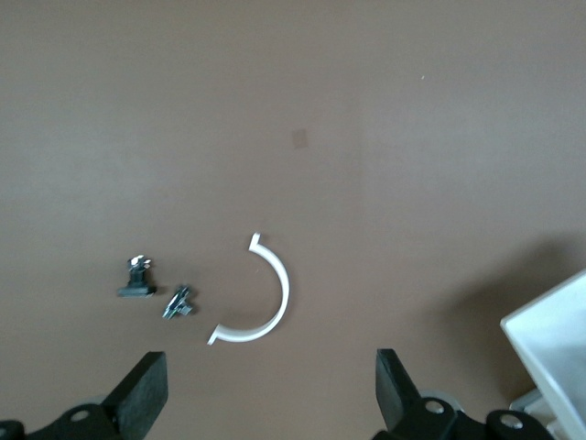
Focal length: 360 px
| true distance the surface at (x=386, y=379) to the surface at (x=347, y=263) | 0.450 metres |
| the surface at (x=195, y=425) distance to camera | 0.606 metres |
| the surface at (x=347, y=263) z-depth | 0.578 metres |
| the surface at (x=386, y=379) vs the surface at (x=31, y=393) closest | the surface at (x=386, y=379) |
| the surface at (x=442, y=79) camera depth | 0.551 metres |
